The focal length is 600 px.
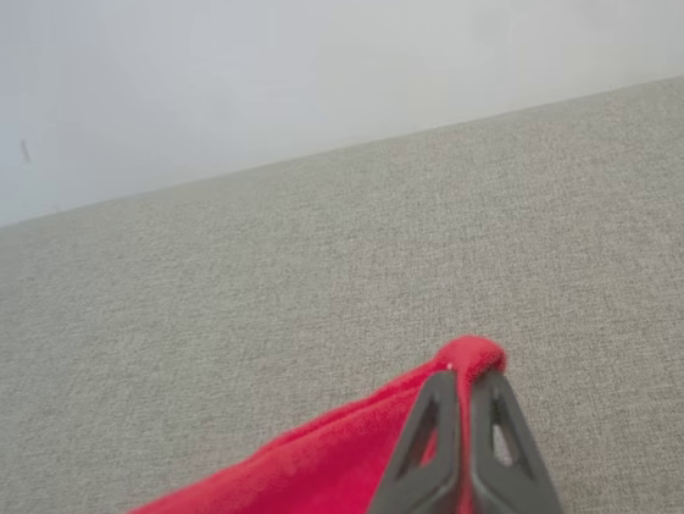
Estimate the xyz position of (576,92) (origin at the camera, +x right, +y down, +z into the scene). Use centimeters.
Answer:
(18.1, -13.0, 47.1)

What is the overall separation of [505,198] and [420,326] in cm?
8.6

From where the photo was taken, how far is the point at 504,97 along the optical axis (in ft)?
1.592

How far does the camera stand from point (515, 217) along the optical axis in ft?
0.838

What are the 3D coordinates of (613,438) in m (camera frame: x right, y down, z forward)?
(0.078, 0.052, 0.158)

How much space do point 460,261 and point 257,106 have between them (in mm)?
328

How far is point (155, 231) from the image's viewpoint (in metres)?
0.351

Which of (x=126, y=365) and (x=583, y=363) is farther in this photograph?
(x=126, y=365)

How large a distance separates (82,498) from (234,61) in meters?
0.377

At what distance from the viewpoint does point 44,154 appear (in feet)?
1.921

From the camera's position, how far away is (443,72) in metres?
0.487

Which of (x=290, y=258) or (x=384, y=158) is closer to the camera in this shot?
(x=290, y=258)

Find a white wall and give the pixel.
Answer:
(316, 10)

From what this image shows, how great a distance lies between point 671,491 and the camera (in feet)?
0.458

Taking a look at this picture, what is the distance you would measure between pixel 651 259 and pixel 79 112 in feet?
1.578

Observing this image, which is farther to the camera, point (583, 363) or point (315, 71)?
point (315, 71)

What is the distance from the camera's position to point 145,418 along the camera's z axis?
23.0 centimetres

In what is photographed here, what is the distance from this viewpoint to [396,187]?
310 mm
